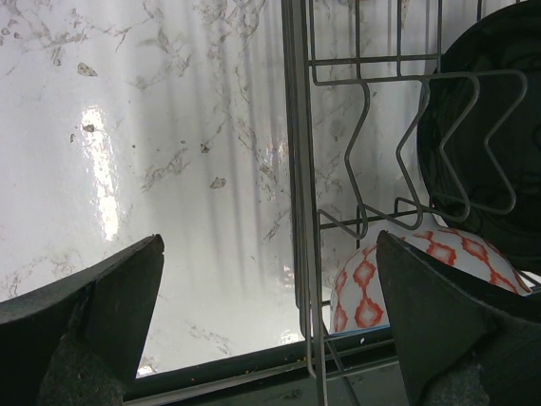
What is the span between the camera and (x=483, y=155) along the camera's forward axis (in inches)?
9.02

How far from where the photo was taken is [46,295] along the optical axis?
0.089 metres

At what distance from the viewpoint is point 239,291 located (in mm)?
277

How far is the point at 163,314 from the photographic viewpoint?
0.267m

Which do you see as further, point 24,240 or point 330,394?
point 330,394

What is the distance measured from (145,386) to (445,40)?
339mm

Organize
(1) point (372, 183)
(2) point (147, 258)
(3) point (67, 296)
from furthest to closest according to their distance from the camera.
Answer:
(1) point (372, 183)
(2) point (147, 258)
(3) point (67, 296)

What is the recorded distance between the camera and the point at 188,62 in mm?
229

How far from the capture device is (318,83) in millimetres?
251

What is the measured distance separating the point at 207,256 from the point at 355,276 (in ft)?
0.355

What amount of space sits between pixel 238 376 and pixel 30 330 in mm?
255

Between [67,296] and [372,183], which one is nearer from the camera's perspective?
[67,296]

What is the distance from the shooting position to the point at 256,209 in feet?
0.868

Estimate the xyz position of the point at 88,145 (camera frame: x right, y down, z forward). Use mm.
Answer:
(-111, -36, 226)

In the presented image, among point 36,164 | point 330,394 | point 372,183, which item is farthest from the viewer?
point 330,394

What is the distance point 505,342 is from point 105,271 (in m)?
0.096

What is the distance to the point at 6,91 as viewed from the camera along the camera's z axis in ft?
0.685

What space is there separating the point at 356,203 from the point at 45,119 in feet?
0.704

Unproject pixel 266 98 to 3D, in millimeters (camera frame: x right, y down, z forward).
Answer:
(-3, -70, 247)

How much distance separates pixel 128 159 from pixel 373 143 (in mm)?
171

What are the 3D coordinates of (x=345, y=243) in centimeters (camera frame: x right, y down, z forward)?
(5.8, 3.2, 29.0)

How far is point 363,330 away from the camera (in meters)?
0.191

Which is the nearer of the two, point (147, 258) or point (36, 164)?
point (147, 258)
